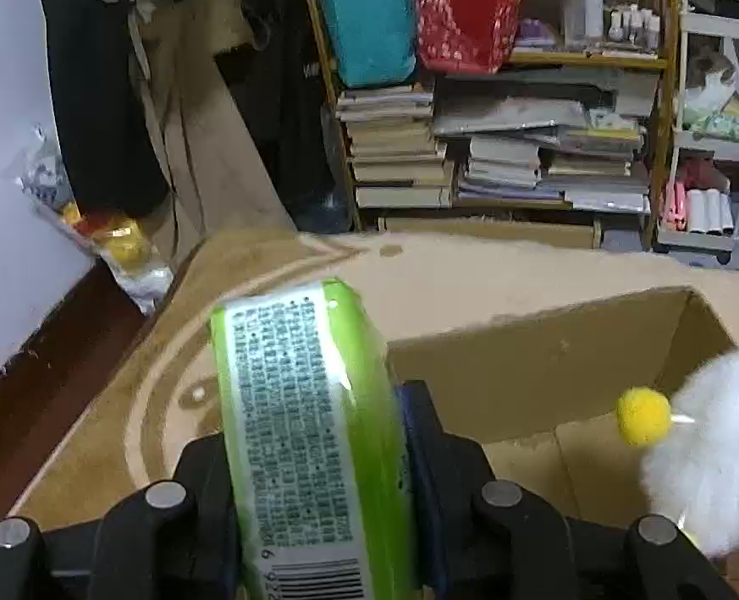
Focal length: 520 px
Measured from the camera, is the point at <114, 402> farther than the point at <642, 157>? Write 1 for yes and 0 for no. Answer: 0
So how far away from us is the point at <149, 458> in this picture? Answer: about 36 cm
How far into the scene is the point at <250, 41>, counting from the camera? Answer: about 95 cm
Of the point at <195, 151> and the point at <387, 474>, which has the smaller depth? Answer: the point at <387, 474>
For this image, determine the depth of the point at <318, 1>. Answer: about 85 cm
How far is it from the point at <387, 474> over to the point at <642, 157>? Answer: about 113 cm
